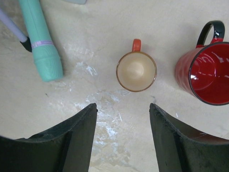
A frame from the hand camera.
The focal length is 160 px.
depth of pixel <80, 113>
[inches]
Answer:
I'd estimate 4.6in.
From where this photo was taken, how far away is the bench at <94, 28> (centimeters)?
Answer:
29.7cm.
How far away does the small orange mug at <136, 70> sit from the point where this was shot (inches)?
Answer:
Looks like 11.4in.
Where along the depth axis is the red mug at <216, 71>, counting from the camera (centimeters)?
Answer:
Close to 27.3cm.
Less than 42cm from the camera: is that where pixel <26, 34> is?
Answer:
yes
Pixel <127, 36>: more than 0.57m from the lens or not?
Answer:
no
